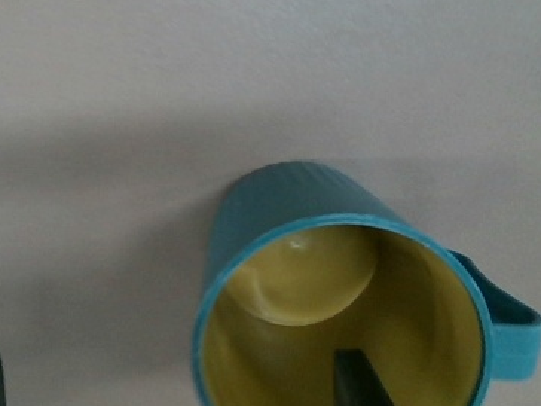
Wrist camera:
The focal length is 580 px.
The fingertips would come level with the cup after a forward move of 72 mm.
To aim the arm at the cup, jog it 57 mm right and 3 mm up.
